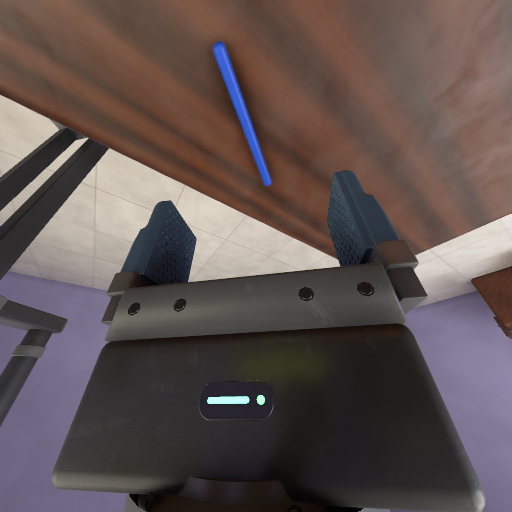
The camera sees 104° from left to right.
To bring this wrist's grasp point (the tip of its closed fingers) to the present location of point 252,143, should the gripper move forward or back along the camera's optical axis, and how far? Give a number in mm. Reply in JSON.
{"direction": "forward", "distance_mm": 74}

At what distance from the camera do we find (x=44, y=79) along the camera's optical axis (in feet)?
0.545

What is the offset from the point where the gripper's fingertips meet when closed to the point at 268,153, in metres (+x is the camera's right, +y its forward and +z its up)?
(0.015, 0.091, 0.085)

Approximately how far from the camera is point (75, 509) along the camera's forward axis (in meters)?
1.463

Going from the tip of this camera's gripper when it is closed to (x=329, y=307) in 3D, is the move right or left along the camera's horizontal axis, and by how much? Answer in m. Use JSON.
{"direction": "right", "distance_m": 0.023}

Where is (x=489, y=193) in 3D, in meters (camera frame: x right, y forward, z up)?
(0.316, 0.268, 0.085)

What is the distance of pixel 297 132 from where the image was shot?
0.202m

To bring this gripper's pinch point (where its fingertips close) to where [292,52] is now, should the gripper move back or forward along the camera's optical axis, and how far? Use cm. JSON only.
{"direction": "forward", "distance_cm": 2.7}

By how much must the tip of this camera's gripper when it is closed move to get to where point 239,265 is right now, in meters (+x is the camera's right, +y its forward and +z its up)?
(-0.152, 1.705, -0.117)

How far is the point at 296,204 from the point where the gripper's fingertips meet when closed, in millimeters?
168

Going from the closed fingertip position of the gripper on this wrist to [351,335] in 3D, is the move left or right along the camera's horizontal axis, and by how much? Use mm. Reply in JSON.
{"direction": "right", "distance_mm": 27}

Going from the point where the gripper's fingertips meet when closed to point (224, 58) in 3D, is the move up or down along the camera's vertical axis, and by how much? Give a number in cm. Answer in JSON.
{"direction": "up", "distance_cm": 12.2}

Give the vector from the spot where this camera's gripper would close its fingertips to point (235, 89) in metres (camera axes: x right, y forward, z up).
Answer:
(-0.016, 0.038, 0.111)

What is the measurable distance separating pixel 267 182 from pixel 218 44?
4.82 inches

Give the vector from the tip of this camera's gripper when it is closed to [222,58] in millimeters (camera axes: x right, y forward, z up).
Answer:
(-24, 23, 122)

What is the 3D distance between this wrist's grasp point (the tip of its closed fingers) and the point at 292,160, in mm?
134

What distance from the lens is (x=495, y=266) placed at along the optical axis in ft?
6.246

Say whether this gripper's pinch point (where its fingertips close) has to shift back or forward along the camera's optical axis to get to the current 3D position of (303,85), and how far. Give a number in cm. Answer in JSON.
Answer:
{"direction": "forward", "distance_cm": 4.3}
